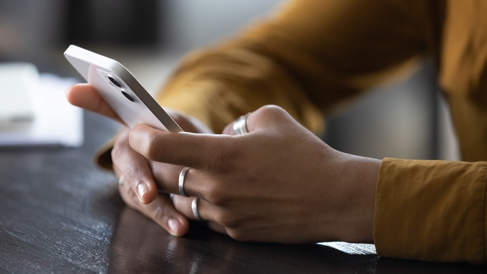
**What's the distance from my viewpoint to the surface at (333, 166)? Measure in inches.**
25.7 in

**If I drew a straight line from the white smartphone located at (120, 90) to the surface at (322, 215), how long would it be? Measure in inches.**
6.4 in

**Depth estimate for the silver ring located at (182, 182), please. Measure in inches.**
26.4 in

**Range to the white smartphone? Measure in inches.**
25.8 in

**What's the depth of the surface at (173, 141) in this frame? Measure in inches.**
25.0 in

